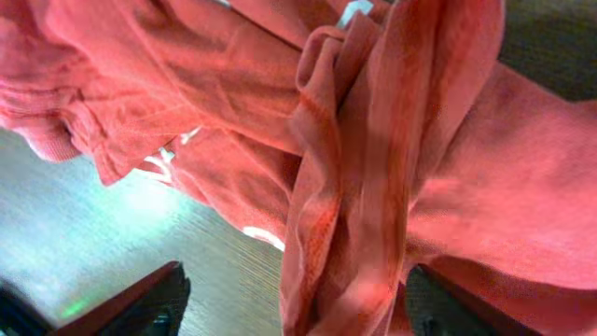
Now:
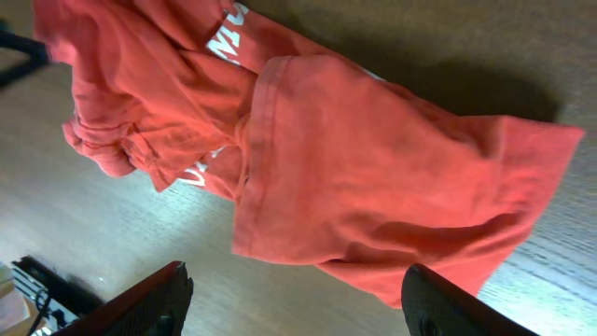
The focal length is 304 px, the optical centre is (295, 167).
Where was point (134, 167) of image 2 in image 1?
[78, 150]
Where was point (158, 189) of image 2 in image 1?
[105, 182]
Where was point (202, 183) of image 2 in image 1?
[168, 178]
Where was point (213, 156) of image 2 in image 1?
[183, 141]
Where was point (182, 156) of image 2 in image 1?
[140, 138]
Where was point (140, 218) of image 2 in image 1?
[89, 217]
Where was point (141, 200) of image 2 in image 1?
[90, 193]
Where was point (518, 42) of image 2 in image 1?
out of view
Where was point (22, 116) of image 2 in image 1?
out of view
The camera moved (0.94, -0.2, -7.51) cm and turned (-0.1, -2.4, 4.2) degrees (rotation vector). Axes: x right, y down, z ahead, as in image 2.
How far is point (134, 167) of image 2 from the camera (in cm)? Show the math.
In image 1: (78, 150)
Lens distortion: small
Corrected for the turn = (78, 150) rotated by (0.1, 2.4, -4.2) degrees = (96, 165)
Disparity in x = 96 - 134 = -38 px
Pixels from centre = 96 - 295 = -199 px
Depth = (focal length * move right - pixels from centre * move ahead) / disparity = (304 * 0.94 - (-199) * (-7.51)) / (-38) = (285.76 - 1494.49) / (-38) = -1208.73 / (-38) = 31.8 cm
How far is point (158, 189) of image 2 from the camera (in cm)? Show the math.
In image 1: (105, 182)
Lens distortion: small
Corrected for the turn = (105, 182) rotated by (0.1, 2.4, -4.2) degrees = (124, 194)
Disparity in x = 124 - 158 = -34 px
Pixels from centre = 124 - 295 = -171 px
Depth = (focal length * move right - pixels from centre * move ahead) / disparity = (304 * 0.94 - (-171) * (-7.51)) / (-34) = (285.76 - 1284.21) / (-34) = -998.45 / (-34) = 29.4 cm
